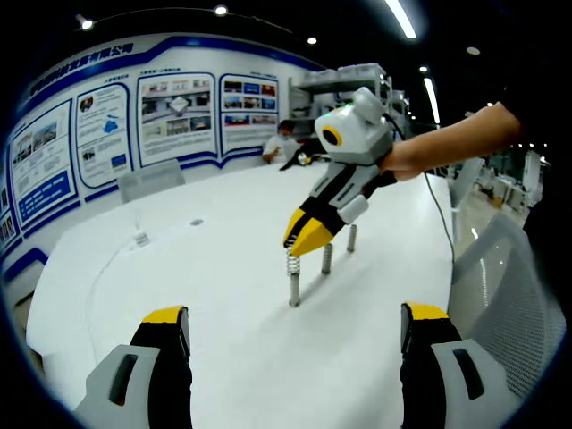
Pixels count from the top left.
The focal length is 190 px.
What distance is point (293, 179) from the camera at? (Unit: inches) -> 36.0 inches.
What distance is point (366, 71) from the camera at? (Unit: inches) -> 68.6 inches.
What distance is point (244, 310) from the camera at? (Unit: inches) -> 9.5 inches.
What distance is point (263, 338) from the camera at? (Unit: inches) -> 7.9 inches.
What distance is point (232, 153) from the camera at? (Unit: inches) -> 89.6 inches.
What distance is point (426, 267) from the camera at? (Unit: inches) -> 11.8 inches.
